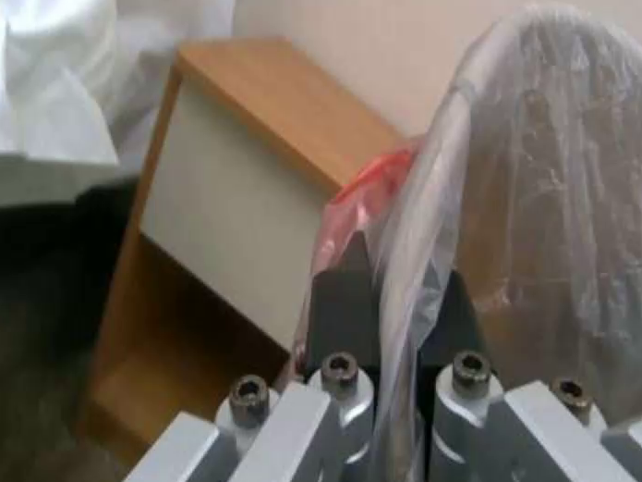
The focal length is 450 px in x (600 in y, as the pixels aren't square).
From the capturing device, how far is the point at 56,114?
240mm

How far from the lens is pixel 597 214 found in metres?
0.15

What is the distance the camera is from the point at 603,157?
14.0cm

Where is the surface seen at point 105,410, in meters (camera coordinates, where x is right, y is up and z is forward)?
(-0.286, -0.170, 0.608)

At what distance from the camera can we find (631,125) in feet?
0.43

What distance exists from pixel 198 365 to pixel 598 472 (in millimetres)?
710

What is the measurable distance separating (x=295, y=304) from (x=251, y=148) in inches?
5.16

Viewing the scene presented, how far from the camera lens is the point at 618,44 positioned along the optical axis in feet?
0.41

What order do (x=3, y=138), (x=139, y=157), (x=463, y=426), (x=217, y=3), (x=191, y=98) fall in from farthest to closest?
(x=217, y=3)
(x=139, y=157)
(x=191, y=98)
(x=3, y=138)
(x=463, y=426)

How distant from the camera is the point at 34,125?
22.7cm

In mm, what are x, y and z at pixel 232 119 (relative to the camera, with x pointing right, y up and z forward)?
(-86, 89, 447)

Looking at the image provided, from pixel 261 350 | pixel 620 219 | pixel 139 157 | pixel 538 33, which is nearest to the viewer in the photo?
pixel 538 33

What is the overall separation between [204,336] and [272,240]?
1.171 ft

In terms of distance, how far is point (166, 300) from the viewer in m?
0.72

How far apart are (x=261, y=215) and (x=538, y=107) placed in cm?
35.3

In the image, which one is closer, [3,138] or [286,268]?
[3,138]

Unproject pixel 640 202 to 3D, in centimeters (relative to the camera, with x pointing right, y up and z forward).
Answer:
(10.3, 0.9, 14.1)

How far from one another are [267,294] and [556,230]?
1.197 ft

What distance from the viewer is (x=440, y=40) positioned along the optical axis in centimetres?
69.3

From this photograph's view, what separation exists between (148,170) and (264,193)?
5.16 inches

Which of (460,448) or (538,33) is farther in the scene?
(538,33)

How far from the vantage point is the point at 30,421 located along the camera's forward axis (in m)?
0.61

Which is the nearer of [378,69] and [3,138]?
[3,138]
